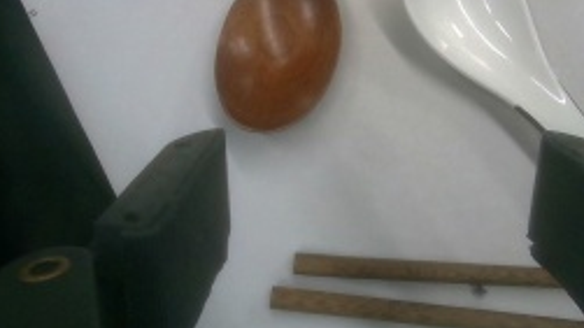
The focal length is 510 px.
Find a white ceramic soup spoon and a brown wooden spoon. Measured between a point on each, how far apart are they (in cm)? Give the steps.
White ceramic soup spoon: at (487, 24), depth ≈ 17.6 cm
Brown wooden spoon: at (280, 43), depth ≈ 16.5 cm
Offset in the image plane ≈ 7.1 cm
Depth offset = 17.6 − 16.5 = 1.1 cm
Total distance = √(offset in the image plane² + depth offset²) = √(7.1² + 1.1²) = 7.2 cm
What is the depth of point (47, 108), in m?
0.206
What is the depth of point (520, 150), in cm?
17.7
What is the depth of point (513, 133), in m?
0.179
